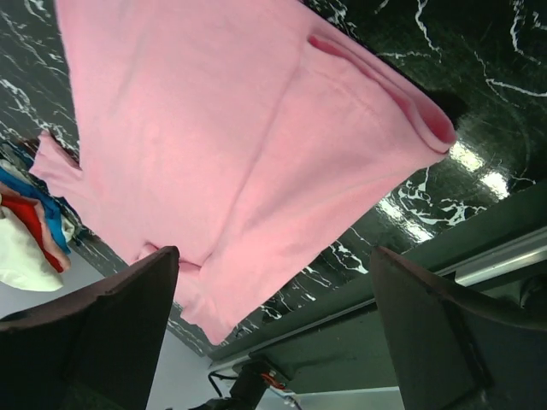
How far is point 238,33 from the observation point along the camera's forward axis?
0.780 ft

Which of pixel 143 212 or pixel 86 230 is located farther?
pixel 86 230

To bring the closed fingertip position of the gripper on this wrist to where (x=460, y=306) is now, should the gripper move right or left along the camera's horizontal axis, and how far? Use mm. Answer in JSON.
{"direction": "right", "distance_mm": 45}

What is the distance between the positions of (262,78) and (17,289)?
0.93 meters

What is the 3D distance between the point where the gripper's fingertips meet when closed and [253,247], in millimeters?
252

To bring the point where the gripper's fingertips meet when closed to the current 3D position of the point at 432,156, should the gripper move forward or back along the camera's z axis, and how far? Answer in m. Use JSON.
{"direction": "forward", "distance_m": 0.052}

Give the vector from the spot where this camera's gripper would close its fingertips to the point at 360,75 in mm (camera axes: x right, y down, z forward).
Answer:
(54, -103, 61)

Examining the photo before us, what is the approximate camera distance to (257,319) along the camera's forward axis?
0.54 m

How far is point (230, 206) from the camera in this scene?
1.239 feet

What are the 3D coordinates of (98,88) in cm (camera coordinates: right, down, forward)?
(-19.8, -13.4, 36.8)

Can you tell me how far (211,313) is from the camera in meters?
0.61

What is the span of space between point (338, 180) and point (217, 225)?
19.7cm

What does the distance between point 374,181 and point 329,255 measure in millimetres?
118

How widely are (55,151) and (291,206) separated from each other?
42.9 cm

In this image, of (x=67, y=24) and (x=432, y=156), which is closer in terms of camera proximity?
(x=432, y=156)

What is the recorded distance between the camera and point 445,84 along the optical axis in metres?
0.19

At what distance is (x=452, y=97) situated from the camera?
19.4 centimetres

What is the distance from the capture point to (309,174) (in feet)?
0.94

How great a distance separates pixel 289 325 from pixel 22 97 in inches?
20.39

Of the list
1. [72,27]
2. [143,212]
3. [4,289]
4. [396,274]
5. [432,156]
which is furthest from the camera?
[4,289]

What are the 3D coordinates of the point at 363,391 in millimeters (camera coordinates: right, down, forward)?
(130, 275, 498)

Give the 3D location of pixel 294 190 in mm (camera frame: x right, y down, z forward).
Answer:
(16, -16, 308)

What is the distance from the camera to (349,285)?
363 mm

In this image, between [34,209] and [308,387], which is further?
[34,209]

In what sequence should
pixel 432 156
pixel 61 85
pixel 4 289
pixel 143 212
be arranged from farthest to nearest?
pixel 4 289 > pixel 143 212 > pixel 61 85 > pixel 432 156

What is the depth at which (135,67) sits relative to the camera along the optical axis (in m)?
0.32
